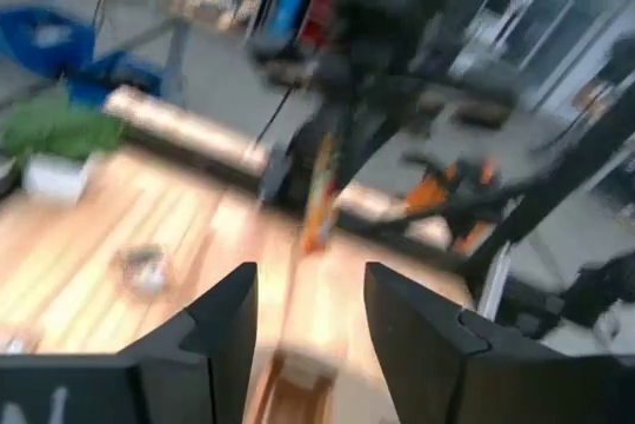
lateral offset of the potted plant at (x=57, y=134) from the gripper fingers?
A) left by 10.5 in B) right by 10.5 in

A) left by 10.5 in

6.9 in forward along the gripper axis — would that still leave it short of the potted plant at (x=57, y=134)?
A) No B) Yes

B) Yes

